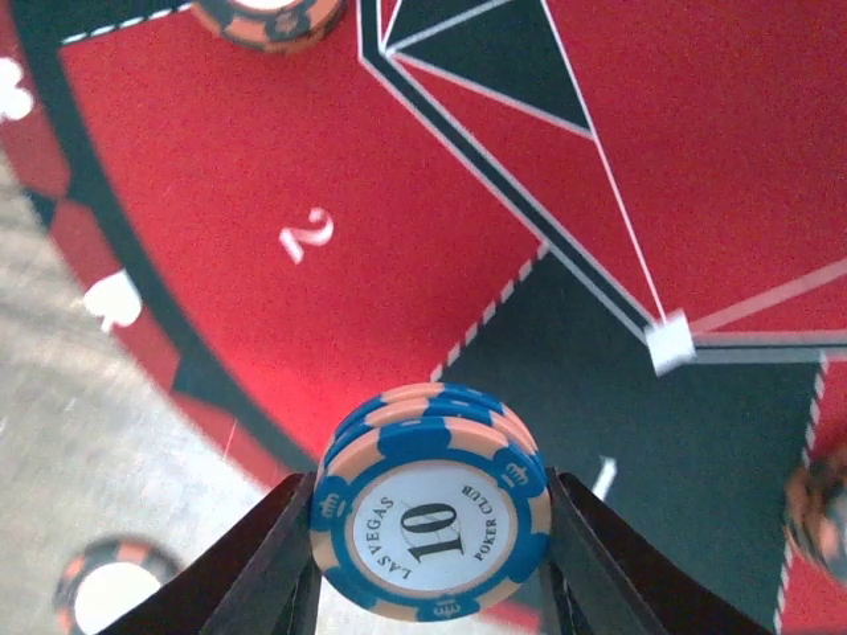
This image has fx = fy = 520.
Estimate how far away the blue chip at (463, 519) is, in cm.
8.3
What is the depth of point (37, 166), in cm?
13.6
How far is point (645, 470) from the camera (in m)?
0.152
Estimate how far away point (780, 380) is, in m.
0.147
